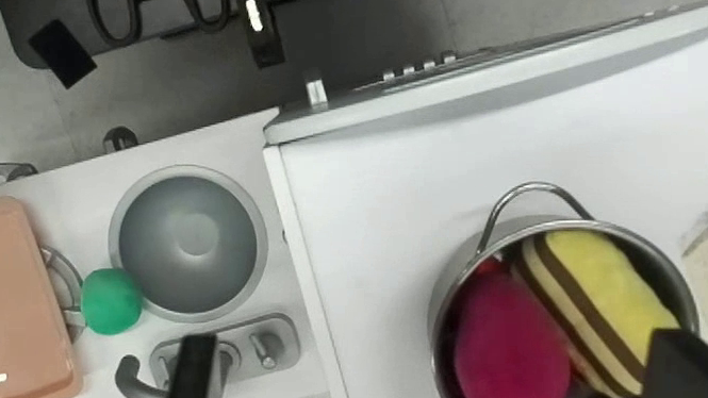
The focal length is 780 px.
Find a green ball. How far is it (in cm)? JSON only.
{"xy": [112, 301], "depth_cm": 76.9}
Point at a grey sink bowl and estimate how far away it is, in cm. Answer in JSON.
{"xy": [190, 243], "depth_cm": 83.8}
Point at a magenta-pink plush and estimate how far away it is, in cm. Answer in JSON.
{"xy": [513, 354], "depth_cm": 33.8}
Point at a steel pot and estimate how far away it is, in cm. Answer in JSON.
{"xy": [441, 344], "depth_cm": 37.6}
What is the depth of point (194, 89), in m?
1.212
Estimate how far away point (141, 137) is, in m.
1.228
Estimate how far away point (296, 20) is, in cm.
116.3
